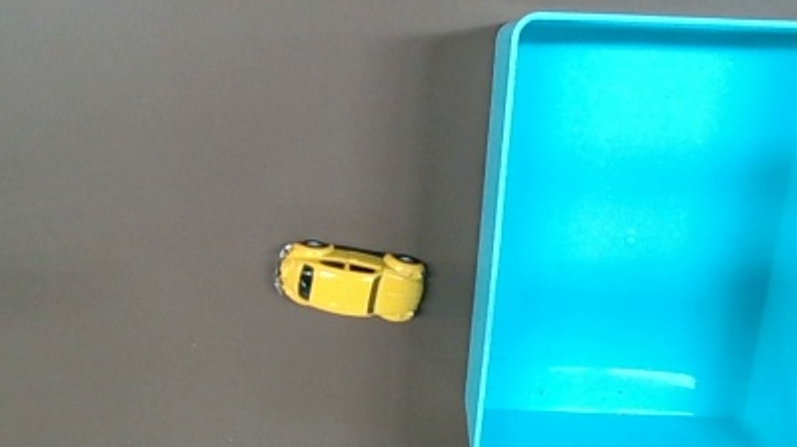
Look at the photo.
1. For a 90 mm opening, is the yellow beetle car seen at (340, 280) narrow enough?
yes
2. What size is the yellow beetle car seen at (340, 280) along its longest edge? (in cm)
10.5 cm
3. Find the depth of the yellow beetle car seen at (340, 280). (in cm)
54.9 cm
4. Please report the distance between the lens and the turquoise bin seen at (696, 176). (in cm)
55.6 cm
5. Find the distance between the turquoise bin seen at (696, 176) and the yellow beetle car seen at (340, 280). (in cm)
26.7 cm
